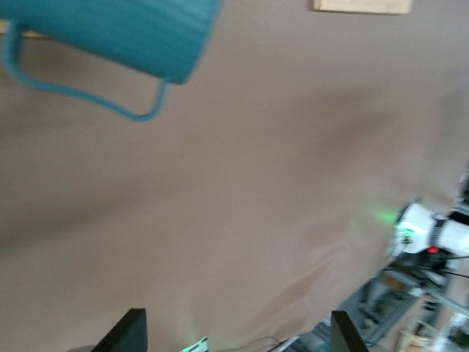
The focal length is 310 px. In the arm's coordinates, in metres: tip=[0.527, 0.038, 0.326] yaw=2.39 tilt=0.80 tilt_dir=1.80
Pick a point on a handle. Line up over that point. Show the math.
Handle: pixel (17, 72)
Spot straight below the gripper: (76, 153)
Error right in the image ≈ -0.031 m
Error up in the image ≈ 0.099 m
Image right, in the arm's axes = (cos(yaw), sin(yaw)) = (cos(2.39), sin(2.39)) = (-0.731, 0.683)
Image up, in the arm's axes = (-sin(yaw), cos(yaw)) = (-0.683, -0.731)
Move = error right × image right + error up × image up = -0.031 × (-0.731, 0.683) + 0.099 × (-0.683, -0.731) = (-0.045, -0.094) m
New position = tip + move = (0.527, 0.038) + (-0.045, -0.094) = (0.482, -0.056) m
Distance to move = √((-0.045)² + (-0.094)²) = 0.104 m
Lined up already (within 0.02 m)? 0.104 ≥ 0.02, so no
